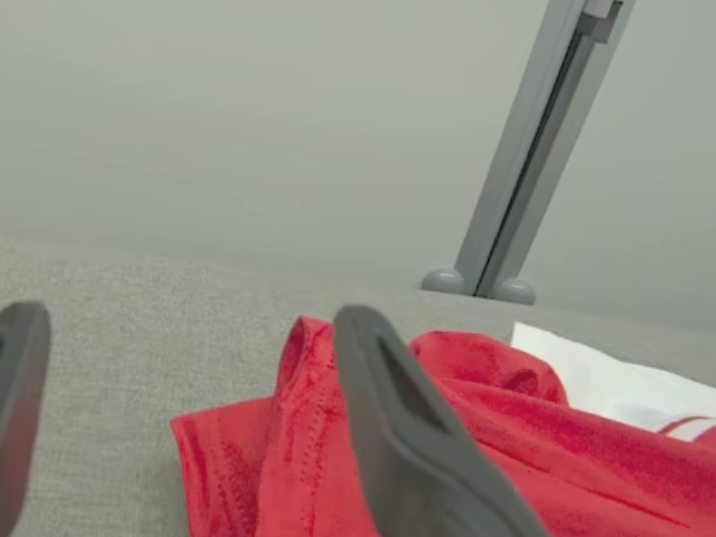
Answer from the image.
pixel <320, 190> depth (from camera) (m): 0.70
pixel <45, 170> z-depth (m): 0.65
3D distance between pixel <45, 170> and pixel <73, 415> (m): 0.46
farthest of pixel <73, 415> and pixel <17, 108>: pixel <17, 108>
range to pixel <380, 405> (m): 0.09
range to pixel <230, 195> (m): 0.69
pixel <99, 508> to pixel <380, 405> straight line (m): 0.17
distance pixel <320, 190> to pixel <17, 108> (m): 0.28
